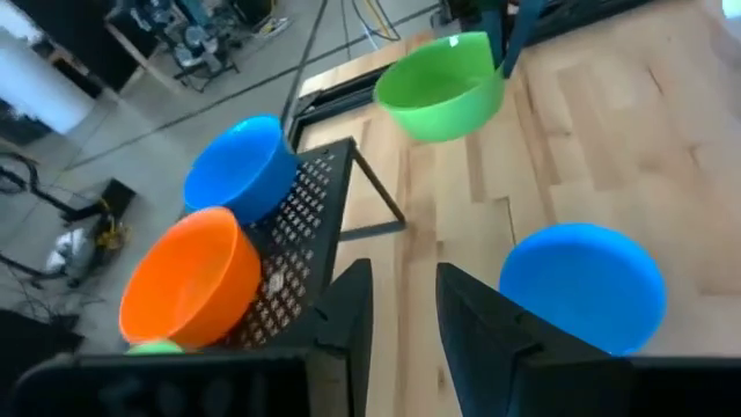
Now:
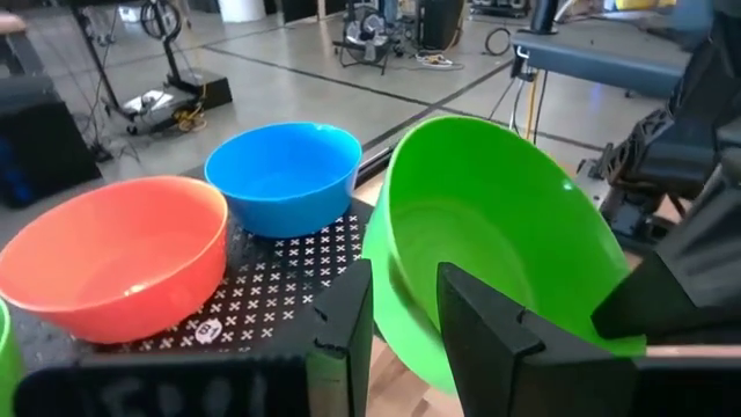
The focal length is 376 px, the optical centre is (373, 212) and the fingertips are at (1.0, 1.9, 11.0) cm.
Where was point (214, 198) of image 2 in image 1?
[215, 214]
